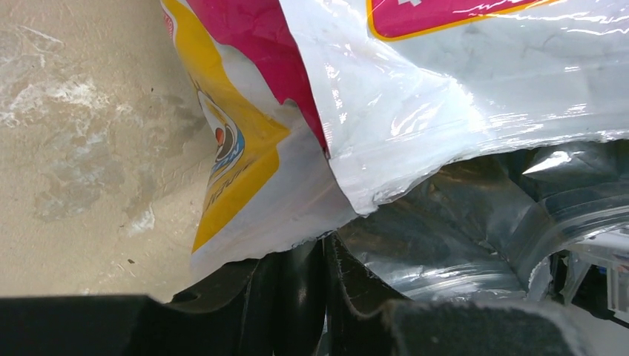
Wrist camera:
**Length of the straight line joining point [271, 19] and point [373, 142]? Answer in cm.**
5.1 cm

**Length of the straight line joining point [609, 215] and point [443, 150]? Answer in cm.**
8.3 cm

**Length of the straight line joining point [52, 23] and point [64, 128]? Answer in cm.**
6.7 cm

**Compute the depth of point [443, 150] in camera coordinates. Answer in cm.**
8.9 cm

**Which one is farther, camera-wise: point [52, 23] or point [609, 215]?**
Point [52, 23]

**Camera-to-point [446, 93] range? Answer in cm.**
9.2 cm

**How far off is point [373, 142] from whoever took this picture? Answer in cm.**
8.4 cm

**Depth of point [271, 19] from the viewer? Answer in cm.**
9.7 cm

